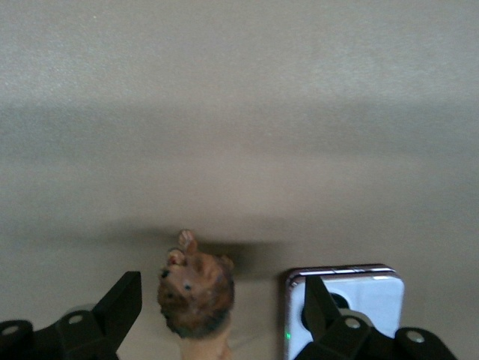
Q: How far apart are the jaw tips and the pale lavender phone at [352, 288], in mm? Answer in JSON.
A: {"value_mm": 78}
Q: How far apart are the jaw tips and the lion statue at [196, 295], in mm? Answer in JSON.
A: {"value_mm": 23}
